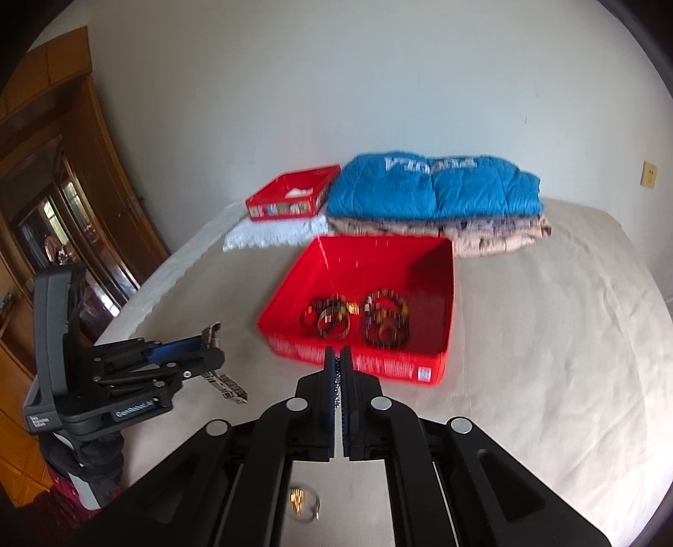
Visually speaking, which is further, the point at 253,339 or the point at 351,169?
the point at 351,169

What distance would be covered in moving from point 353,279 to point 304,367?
19.1 centimetres

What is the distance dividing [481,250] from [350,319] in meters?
0.28

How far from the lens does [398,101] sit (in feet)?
1.88

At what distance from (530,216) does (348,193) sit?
40.5 cm

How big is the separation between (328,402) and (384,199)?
0.49 metres

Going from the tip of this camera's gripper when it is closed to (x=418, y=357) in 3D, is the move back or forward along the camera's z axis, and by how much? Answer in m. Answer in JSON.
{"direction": "forward", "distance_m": 0.127}

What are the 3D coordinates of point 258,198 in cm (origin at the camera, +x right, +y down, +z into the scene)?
(-23.4, -26.4, 72.3)

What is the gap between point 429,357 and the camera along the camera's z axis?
25.0cm

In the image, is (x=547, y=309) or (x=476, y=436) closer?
(x=476, y=436)

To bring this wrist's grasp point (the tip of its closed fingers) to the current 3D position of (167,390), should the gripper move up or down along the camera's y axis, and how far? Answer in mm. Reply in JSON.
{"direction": "down", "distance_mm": 27}

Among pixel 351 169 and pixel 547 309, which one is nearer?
pixel 547 309

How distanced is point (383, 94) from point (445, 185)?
1.202ft

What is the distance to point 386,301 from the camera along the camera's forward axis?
408 mm

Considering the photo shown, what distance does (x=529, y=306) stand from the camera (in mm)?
327

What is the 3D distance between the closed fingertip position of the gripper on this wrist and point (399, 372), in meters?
0.18

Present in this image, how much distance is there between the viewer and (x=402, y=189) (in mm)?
497

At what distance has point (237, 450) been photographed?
0.06 metres

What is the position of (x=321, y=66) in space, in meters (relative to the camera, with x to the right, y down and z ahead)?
(-0.043, -0.651, 0.557)

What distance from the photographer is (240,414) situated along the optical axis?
12.26 inches

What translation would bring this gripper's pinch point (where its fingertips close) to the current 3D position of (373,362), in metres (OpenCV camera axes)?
(0.042, 0.052, 0.161)

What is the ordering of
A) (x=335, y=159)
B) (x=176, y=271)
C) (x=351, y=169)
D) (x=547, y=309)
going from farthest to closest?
(x=335, y=159) → (x=176, y=271) → (x=351, y=169) → (x=547, y=309)

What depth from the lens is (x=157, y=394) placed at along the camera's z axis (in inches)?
4.49

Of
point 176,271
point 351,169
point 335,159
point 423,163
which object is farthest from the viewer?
point 335,159

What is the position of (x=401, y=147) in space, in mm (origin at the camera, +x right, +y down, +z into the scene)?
(194, -411, 666)

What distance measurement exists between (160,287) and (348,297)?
0.58 metres

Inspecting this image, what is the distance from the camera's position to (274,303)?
14.91 inches
